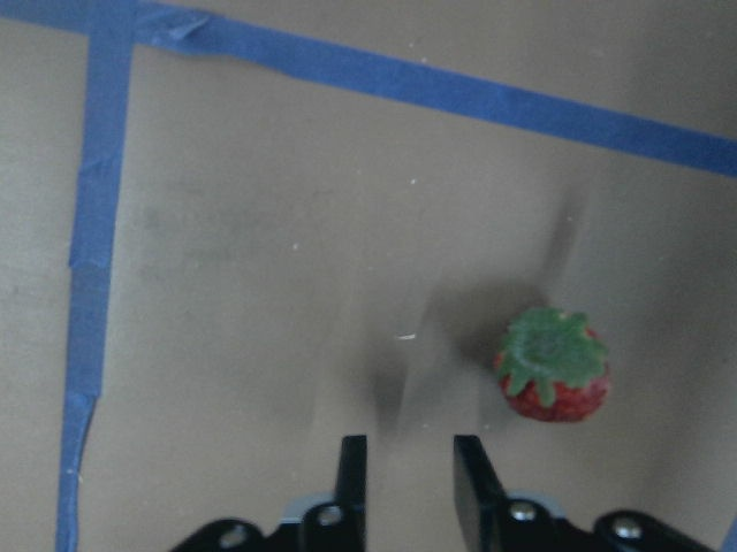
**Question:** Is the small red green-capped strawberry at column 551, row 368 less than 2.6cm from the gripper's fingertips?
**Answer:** No.

